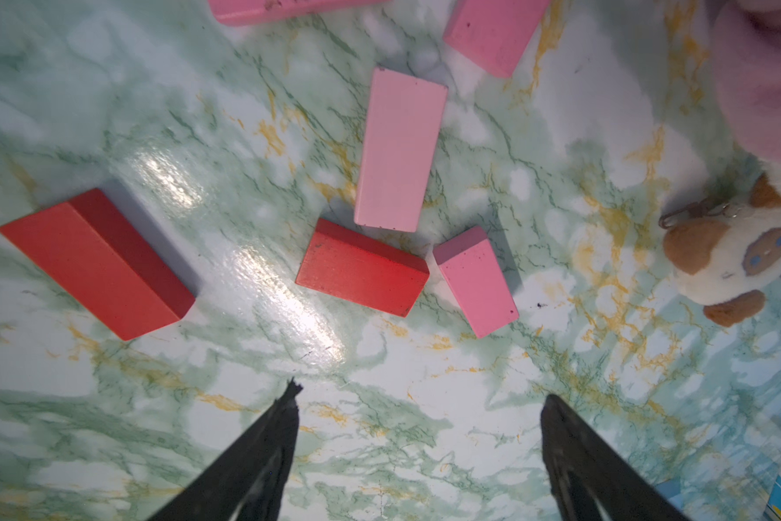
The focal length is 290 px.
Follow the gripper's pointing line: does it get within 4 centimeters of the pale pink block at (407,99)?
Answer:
no
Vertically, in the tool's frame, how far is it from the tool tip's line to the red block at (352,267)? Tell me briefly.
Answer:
Just 1.5 centimeters up.
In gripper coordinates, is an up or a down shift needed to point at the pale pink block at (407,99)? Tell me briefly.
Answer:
The gripper should go up.
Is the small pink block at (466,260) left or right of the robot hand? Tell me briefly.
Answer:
Going by the photo, right.
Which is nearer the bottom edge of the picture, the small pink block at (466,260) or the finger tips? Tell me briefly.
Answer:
The finger tips are nearer the bottom of the picture than the small pink block at (466,260).
